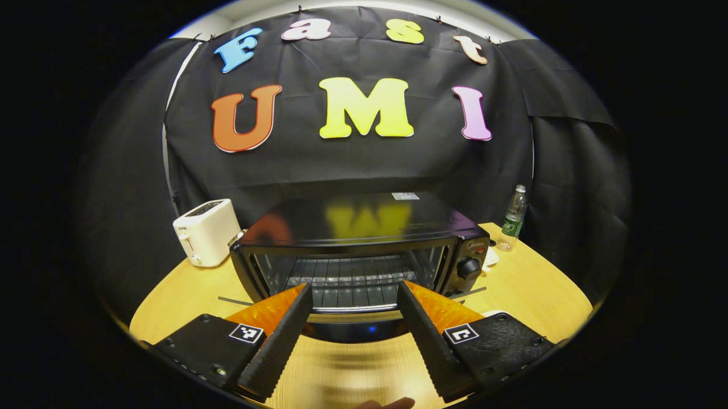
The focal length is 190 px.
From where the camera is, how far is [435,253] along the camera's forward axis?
0.226 meters

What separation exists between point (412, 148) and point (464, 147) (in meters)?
0.214

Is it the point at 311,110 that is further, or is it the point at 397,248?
the point at 311,110

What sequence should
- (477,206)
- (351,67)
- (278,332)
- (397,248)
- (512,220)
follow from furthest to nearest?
(477,206) → (351,67) → (512,220) → (397,248) → (278,332)

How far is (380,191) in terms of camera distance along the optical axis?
0.620 metres

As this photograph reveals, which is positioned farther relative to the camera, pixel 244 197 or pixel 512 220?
pixel 244 197

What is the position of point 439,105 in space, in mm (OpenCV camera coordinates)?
(276, -412, 560)

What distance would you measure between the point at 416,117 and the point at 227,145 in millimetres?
677

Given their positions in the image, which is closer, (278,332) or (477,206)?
(278,332)

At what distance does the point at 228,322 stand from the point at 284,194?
575 millimetres

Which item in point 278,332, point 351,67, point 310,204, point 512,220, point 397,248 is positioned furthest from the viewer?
point 351,67

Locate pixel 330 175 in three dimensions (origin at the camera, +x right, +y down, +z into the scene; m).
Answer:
(-0.108, -0.108, 0.591)

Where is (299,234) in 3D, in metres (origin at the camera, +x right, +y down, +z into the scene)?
(-0.071, 0.038, 0.198)

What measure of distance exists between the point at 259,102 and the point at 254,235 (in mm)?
588

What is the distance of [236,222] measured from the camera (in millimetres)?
474

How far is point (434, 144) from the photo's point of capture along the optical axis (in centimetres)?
59.5

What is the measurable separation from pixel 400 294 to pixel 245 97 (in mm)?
777

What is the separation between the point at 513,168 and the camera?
24.84 inches

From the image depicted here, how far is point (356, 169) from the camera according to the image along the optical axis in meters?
0.595

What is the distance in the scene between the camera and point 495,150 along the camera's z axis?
610 mm

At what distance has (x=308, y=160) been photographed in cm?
57.2

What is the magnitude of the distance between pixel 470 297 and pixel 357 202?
0.297 meters

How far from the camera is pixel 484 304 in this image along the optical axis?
0.245 meters
